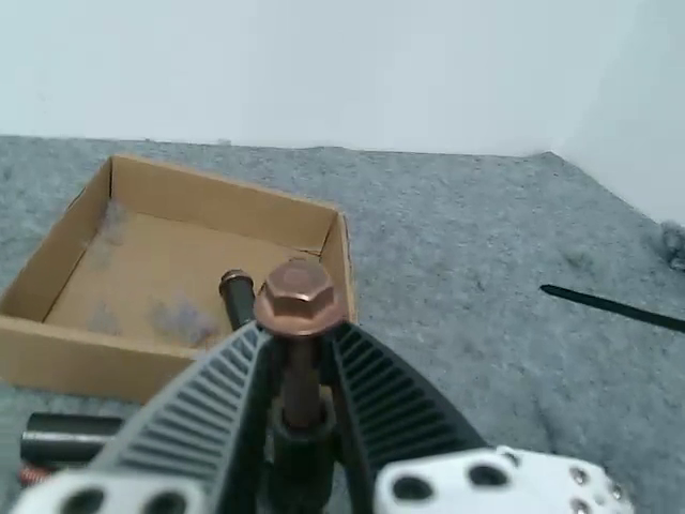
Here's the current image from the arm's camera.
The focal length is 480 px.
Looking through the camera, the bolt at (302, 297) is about 113 mm away.
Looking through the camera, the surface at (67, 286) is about 288 mm away.
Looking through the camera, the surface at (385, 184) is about 509 mm away.
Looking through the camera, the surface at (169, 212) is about 344 mm away.
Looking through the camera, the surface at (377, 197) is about 481 mm away.
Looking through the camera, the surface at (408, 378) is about 94 mm away.
